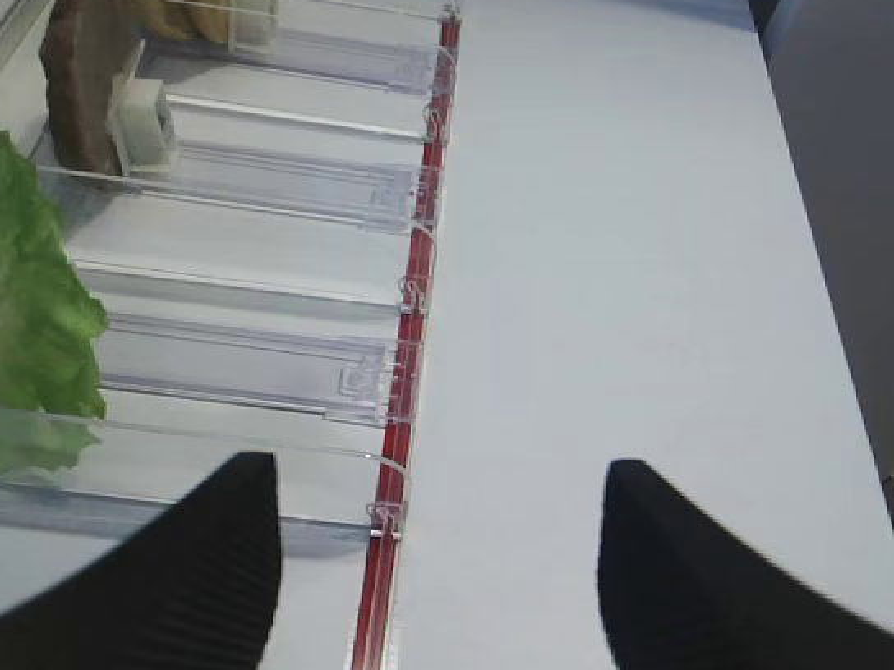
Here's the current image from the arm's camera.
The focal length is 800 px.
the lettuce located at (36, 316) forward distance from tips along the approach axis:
18.2cm.
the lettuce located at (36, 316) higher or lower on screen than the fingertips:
Higher.
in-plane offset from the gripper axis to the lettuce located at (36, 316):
Left: 15.5cm, down: 3.8cm.
